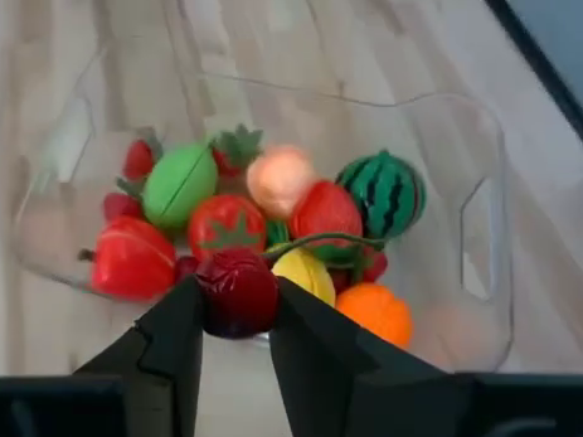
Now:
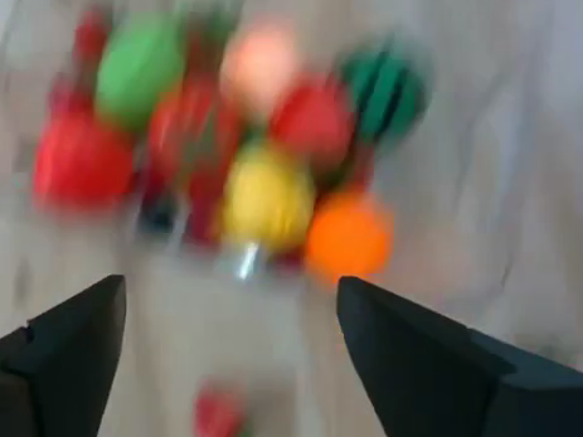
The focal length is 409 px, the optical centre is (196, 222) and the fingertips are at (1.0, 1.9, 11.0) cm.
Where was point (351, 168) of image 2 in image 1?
[366, 256]
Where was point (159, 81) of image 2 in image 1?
[195, 193]
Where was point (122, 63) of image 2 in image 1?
[165, 181]
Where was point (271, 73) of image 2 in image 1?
[289, 182]
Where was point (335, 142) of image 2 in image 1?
[350, 233]
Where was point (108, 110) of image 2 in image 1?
[154, 215]
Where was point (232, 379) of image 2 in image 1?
out of view
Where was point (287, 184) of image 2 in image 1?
[312, 270]
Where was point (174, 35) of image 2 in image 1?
[207, 159]
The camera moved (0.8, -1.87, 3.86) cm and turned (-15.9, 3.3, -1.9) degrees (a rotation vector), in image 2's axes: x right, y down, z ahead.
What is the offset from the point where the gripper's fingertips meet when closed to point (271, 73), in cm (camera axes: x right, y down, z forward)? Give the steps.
Match in image 1: (289, 182)
Lens distortion: small
With the camera's turn undone = (289, 182) rotated by (15.9, -3.3, 1.9) degrees = (273, 65)
Disparity in y = 65 - 73 = -8 px, too small to triangulate
Estimated depth ≈ 24.0 cm
Right of the camera = (x - centre x) * depth / focal length = (271 - 196) * 24.0 / 409 = 4.4 cm
Down from the camera = (y - centre y) * depth / focal length = (73 - 222) * 24.0 / 409 = -8.7 cm
From the fingertips = (right, down, depth) - fingertips = (4.4, -8.7, 24.0) - (1.0, 1.9, 11.0) = (3.4, -10.6, 13.0) cm
Is that point where the fingertips would close? no
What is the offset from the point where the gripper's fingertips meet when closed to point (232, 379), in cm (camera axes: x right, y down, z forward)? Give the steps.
Match in image 1: out of view, so can't triangulate
Estimated depth ≈ 25.3 cm
Right of the camera = (x - centre x) * depth / focal length = (232 - 196) * 25.3 / 409 = 2.2 cm
Down from the camera = (y - centre y) * depth / focal length = (379 - 222) * 25.3 / 409 = 9.7 cm
From the fingertips = (right, down, depth) - fingertips = (2.2, 9.7, 25.3) - (1.0, 1.9, 11.0) = (1.2, 7.8, 14.3) cm
Is that point where the fingertips would close? no
